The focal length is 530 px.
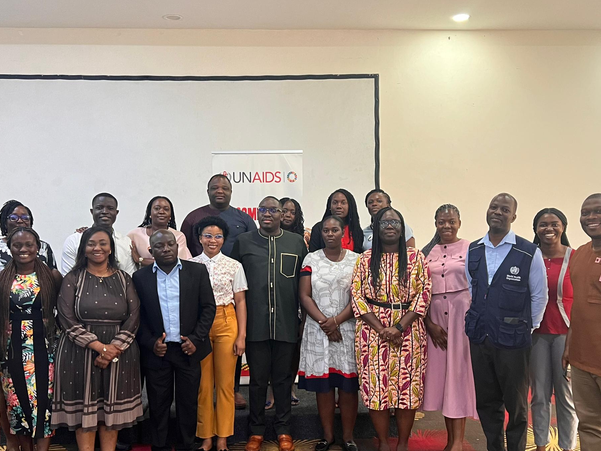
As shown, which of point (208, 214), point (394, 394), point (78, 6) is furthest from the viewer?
point (78, 6)

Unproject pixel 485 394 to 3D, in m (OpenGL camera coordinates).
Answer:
(1.11, -1.02, -3.17)

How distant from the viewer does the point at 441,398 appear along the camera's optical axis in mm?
3427

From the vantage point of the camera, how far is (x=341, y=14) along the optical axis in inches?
214

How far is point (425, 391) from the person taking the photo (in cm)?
343

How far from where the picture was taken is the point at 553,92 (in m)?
5.97

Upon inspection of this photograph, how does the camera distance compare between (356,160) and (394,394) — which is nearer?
(394,394)

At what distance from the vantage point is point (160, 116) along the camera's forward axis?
5772 mm

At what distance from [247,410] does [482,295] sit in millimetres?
2169

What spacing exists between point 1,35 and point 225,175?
11.0 feet

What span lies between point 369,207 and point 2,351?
2.76m

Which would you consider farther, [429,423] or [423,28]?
[423,28]

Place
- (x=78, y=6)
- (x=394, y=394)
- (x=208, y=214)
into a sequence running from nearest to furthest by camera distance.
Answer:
(x=394, y=394)
(x=208, y=214)
(x=78, y=6)

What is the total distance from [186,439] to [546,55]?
17.7ft

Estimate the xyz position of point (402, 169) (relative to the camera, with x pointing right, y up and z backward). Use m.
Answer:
(1.11, 0.61, -5.89)

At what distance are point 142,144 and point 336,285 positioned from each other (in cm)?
321

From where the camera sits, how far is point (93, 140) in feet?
18.8

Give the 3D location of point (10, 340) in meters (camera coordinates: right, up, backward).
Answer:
(-1.69, -0.67, -3.04)

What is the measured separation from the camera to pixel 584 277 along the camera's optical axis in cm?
295

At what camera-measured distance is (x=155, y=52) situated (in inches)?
229

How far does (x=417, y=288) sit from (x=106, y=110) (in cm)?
404

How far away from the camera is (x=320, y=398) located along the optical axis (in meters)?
3.63
